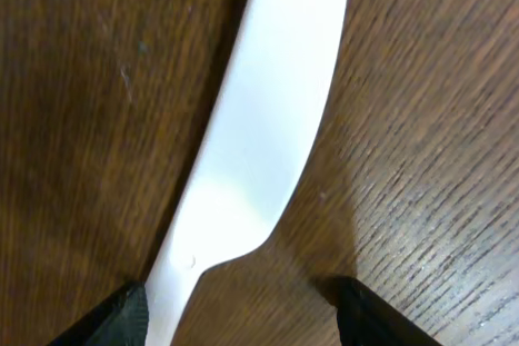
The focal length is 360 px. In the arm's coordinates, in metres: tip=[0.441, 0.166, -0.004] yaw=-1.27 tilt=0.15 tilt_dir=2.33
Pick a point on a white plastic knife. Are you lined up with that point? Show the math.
White plastic knife: pixel (257, 160)
Where the gripper would land: (244, 286)
Error right in the picture ≈ 0.002 m
Error up in the picture ≈ 0.039 m
Picture right, in the arm's axes = (cos(yaw), sin(yaw)) = (cos(-1.27), sin(-1.27)) = (0.296, -0.955)
Picture up, in the arm's axes = (-sin(yaw), cos(yaw)) = (0.955, 0.296)
Move = error right × picture right + error up × picture up = 0.002 × (0.296, -0.955) + 0.039 × (0.955, 0.296) = (0.038, 0.010) m
Target = tip + move = (0.441, 0.166) + (0.038, 0.010) = (0.479, 0.176) m
Distance to move = √(0.038² + 0.010²) = 0.039 m
Lined up (within 0.02 m)? 0.039 ≥ 0.02, so no
